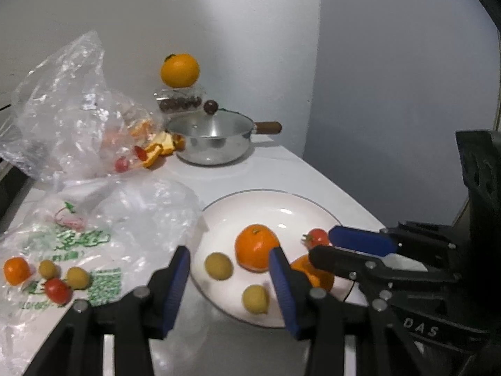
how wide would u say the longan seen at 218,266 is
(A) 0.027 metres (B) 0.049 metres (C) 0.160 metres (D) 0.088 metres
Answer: (A)
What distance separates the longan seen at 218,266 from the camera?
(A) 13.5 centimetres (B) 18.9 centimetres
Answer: (B)
